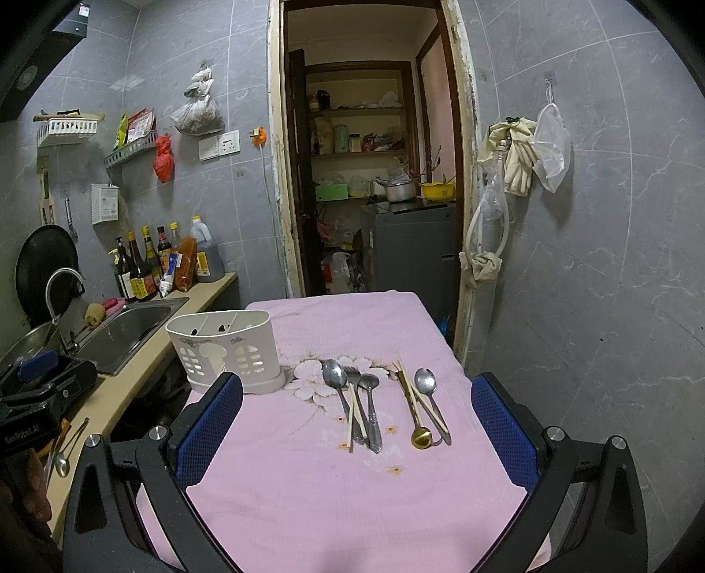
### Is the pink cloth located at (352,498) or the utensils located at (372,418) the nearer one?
Between the utensils located at (372,418) and the pink cloth located at (352,498), the nearer to the camera turns out to be the pink cloth.

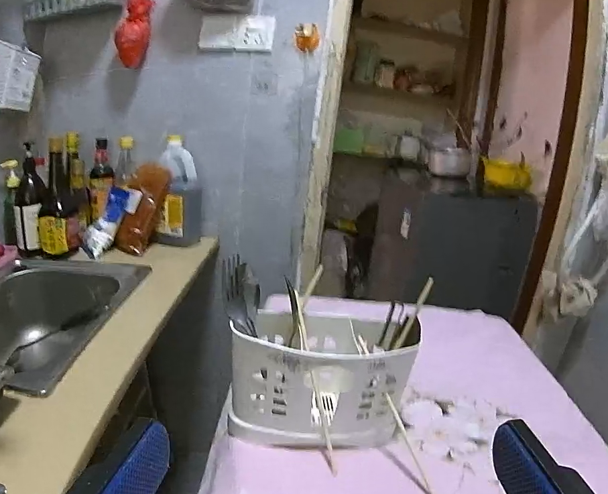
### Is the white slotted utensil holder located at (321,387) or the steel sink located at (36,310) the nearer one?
Between the steel sink located at (36,310) and the white slotted utensil holder located at (321,387), the nearer to the camera turns out to be the white slotted utensil holder.

